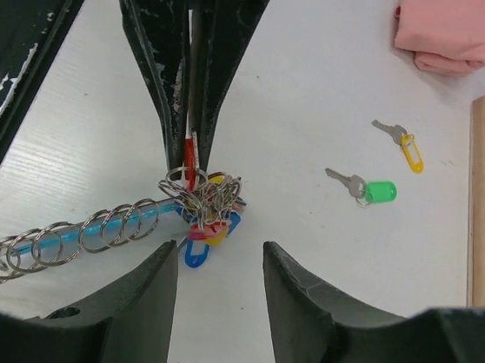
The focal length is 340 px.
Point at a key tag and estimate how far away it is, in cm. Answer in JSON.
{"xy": [409, 147], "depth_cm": 40.7}
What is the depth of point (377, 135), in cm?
39.5
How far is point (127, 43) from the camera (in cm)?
30.6
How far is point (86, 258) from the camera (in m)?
0.256
